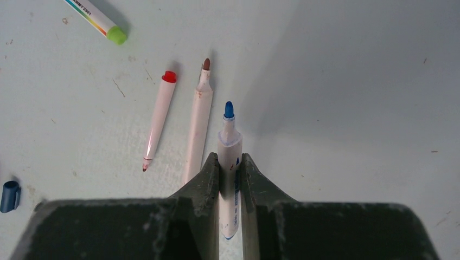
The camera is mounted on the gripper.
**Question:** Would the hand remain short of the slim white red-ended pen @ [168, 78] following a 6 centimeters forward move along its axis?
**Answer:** No.

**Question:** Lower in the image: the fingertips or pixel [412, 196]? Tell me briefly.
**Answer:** In the image, pixel [412, 196] appears lower than the fingertips.

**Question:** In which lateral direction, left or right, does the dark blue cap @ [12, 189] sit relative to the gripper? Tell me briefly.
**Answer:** left

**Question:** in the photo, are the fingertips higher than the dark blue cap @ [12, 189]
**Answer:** Yes.

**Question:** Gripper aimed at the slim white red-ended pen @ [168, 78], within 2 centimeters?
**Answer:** No.

